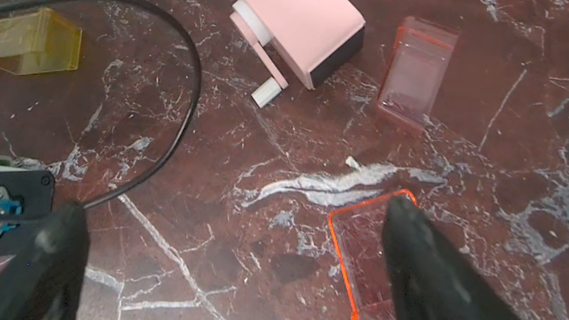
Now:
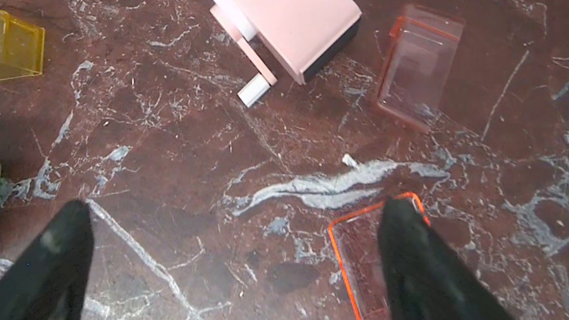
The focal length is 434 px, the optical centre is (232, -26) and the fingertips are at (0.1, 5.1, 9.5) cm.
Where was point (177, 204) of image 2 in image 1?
[191, 193]
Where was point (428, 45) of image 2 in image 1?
[426, 58]
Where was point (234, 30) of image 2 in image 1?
[251, 36]
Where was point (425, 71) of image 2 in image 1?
[423, 81]
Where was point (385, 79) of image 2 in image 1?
[384, 87]
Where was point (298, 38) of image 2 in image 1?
[306, 43]
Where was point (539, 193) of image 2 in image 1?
[533, 204]
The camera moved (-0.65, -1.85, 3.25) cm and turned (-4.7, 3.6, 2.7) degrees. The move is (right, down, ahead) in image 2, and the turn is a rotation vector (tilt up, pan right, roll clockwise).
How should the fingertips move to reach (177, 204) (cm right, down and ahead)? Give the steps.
In image 1: (191, 193)
Lens distortion: small
Without the rotation = (191, 193) rotated by (4.7, -3.6, -2.7) degrees = (175, 154)
Shift in y = 154 − 204 = -50 px
Pixels from centre = 154 − (-26) = 180 px
Depth = (focal length × move down − pixels from centre × move ahead) / shift = (434 × (-1.85) − 180 × 3.25) / (-50) = (-802.9 − 585) / (-50) = -1387.9 / (-50) = 27.8 cm
Right of the camera ≈ -3.5 cm
Down from the camera ≈ 13.8 cm
From the fingertips = (right, down, depth) − fingertips = (-3.5, 13.8, 27.8) − (0.1, 5.1, 9.5) = (-3.6, 8.7, 18.3) cm
Would the fingertips close on that exact spot? no
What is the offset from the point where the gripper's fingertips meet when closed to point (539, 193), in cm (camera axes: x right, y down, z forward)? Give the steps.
In image 1: (533, 204)
Lens distortion: small
Without the rotation = (533, 204) rotated by (4.7, -3.6, -2.7) degrees = (493, 140)
Shift in y = 140 − 193 = -53 px
Pixels from centre = 140 − (-26) = 166 px
Depth = (focal length × move down − pixels from centre × move ahead) / shift = (434 × (-1.85) − 166 × 3.25) / (-53) = (-802.9 − 539.5) / (-53) = -1342.4 / (-53) = 25.3 cm
Right of the camera ≈ 18.0 cm
Down from the camera ≈ 12.0 cm
From the fingertips = (right, down, depth) − fingertips = (18.0, 12.0, 25.3) − (0.1, 5.1, 9.5) = (17.9, 6.9, 15.8) cm
Would the fingertips close on that exact spot? no
